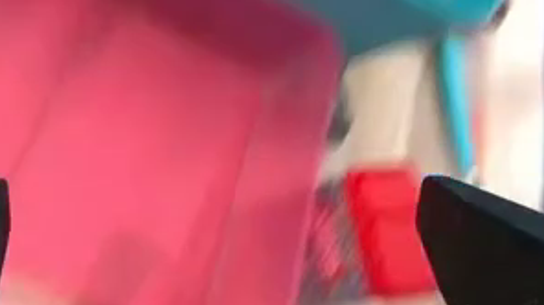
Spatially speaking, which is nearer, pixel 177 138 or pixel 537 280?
pixel 537 280

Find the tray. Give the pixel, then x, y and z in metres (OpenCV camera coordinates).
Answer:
(28, 111), at (-0.128, -0.021, 0.297)

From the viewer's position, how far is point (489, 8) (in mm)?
347

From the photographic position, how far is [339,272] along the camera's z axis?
1.034 feet

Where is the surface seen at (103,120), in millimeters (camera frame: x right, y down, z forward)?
(-94, -17, 321)

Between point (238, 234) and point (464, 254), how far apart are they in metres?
0.25

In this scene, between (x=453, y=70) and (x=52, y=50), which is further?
(x=453, y=70)

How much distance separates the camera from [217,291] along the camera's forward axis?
0.33 meters

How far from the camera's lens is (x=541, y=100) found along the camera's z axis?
56.3 centimetres

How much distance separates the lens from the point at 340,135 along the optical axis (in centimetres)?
40.1

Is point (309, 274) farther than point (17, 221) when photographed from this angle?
Yes

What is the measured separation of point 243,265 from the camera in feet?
1.06

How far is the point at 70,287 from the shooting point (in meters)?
0.29

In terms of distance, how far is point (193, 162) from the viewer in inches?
13.65

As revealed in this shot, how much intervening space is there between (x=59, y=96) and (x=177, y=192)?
8.5 cm

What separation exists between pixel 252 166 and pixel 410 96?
16.5 cm

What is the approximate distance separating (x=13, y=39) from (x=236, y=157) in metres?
0.15

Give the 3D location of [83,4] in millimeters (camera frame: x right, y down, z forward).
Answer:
(-111, -87, 333)
